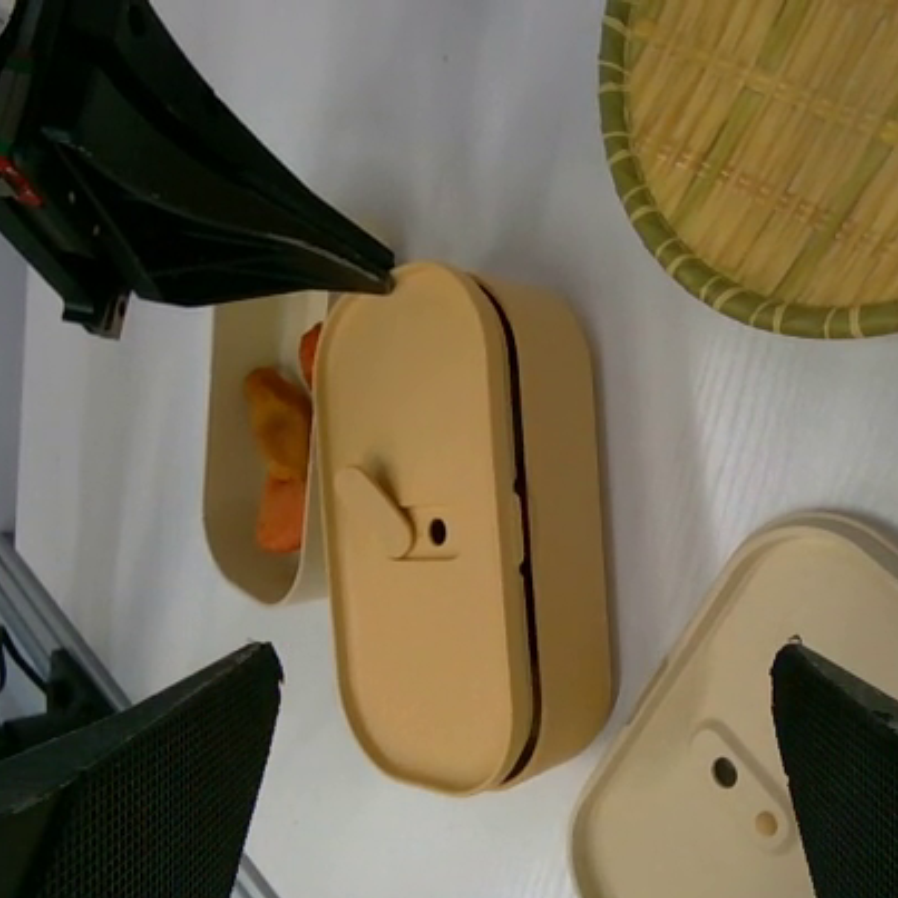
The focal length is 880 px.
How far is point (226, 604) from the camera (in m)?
0.539
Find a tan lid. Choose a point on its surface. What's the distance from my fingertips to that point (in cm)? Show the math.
Where the fingertips would meet: pixel (519, 661), depth ≈ 14.9 cm
Tan lid: pixel (424, 540), depth ≈ 32.5 cm
Forward = object depth - fingertip depth = 32.5 - 14.9 = 17.6 cm
Right of the fingertips ≈ -4.0 cm
Down from the fingertips ≈ -2.1 cm
Straight-line distance = √(forward² + right² + down²) = √(17.6² + (-4.0)² + (-2.1)²) = 18.2 cm
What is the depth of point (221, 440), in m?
0.450
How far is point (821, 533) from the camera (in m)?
0.260
